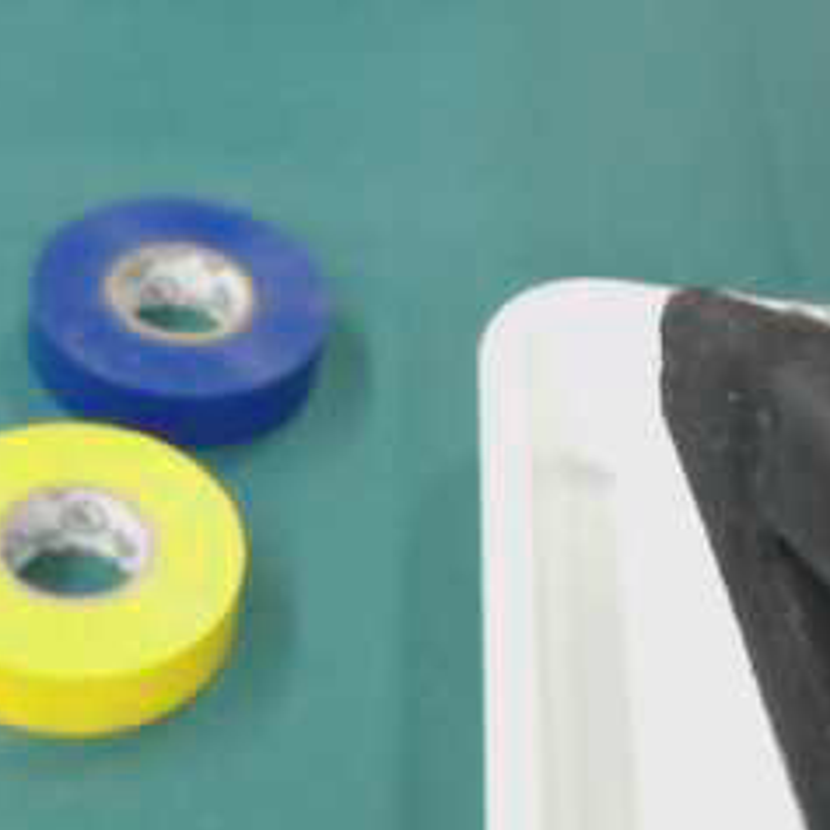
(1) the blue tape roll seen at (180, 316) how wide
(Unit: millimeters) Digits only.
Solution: 69
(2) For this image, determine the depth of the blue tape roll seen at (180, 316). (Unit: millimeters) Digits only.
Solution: 560
